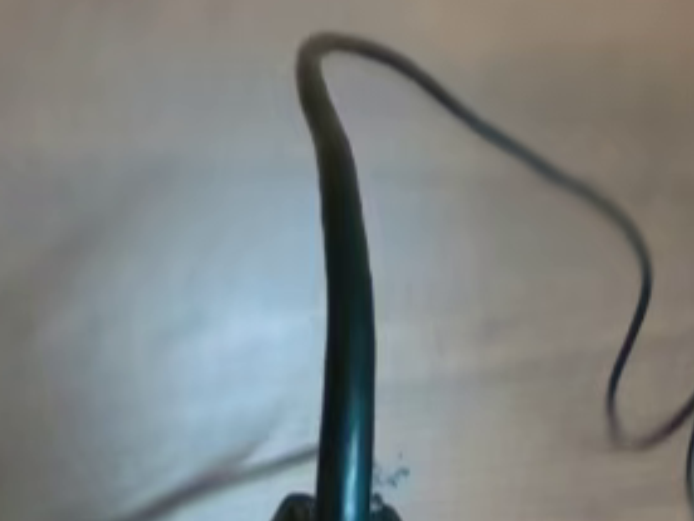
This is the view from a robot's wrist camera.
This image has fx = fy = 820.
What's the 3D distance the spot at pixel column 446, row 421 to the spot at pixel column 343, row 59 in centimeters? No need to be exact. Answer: Roughly 23 centimeters.
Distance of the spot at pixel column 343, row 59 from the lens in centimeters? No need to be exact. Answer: Roughly 50 centimeters.
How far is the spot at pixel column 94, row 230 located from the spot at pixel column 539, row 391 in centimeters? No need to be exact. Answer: Roughly 28 centimeters.
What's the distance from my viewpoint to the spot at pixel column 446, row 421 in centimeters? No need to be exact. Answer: Roughly 48 centimeters.
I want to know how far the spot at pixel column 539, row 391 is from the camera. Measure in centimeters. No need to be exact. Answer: Roughly 50 centimeters.
